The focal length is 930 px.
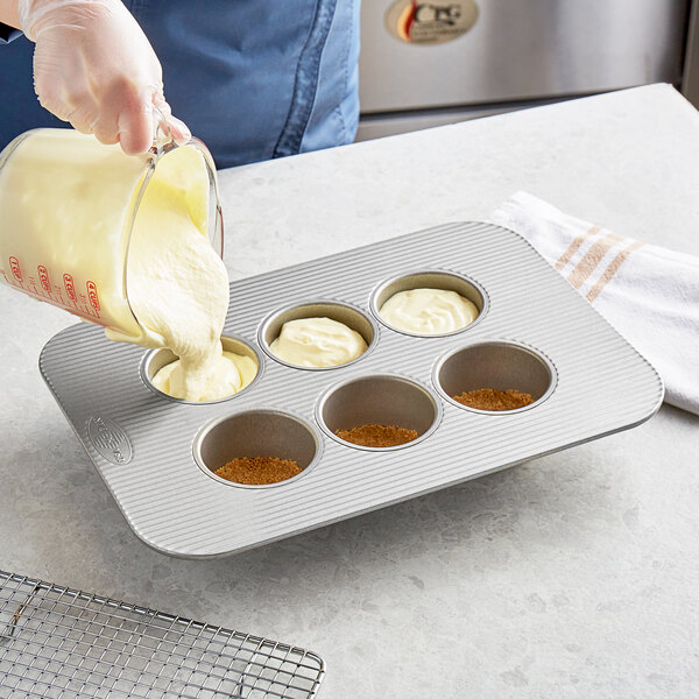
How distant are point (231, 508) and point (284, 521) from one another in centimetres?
6

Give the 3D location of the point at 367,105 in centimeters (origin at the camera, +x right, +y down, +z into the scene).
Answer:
(5, -65, 248)

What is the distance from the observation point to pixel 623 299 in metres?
1.23

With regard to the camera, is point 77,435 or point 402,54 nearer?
point 77,435

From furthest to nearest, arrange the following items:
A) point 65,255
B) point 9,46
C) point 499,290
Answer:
point 9,46 > point 499,290 > point 65,255

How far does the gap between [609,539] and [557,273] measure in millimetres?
360

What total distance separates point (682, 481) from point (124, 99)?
0.68 metres

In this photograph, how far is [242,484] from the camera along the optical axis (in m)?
0.94

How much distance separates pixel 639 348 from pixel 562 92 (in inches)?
62.1

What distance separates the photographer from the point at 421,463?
2.97 feet

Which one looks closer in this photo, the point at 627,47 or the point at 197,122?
the point at 197,122

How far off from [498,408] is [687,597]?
0.30 meters

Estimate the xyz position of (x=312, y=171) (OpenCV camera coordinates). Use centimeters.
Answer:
(-6, -30, 154)

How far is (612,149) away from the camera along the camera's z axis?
1551 mm

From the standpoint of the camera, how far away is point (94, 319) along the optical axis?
0.88 meters

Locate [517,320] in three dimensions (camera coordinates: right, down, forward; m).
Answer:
(0.20, -0.03, 1.09)

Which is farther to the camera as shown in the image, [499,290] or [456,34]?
[456,34]

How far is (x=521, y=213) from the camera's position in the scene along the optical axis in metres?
1.38

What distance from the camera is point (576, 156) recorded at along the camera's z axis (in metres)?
1.55

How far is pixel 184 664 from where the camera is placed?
821 mm

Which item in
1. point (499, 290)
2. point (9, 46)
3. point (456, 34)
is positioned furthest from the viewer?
point (456, 34)

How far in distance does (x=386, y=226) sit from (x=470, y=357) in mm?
393

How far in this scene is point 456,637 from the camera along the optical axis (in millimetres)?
839
